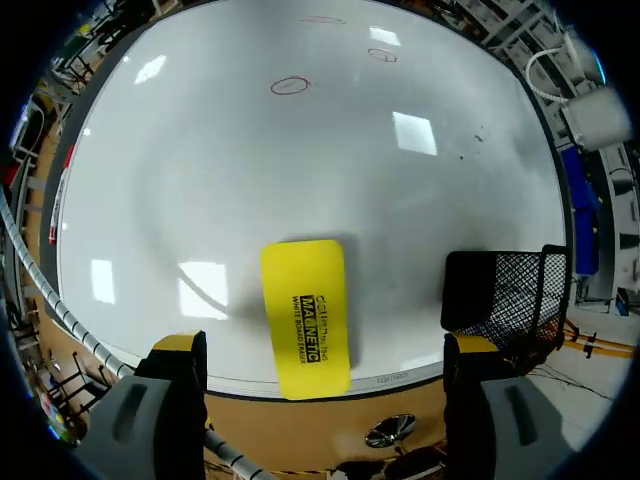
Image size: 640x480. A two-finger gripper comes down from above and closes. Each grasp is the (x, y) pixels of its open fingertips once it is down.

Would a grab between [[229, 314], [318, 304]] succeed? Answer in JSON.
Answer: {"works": false, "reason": "finger_hits_object"}

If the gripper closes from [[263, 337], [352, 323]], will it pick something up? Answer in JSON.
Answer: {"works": true}

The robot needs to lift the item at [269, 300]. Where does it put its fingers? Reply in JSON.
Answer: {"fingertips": [[256, 324], [357, 315]]}

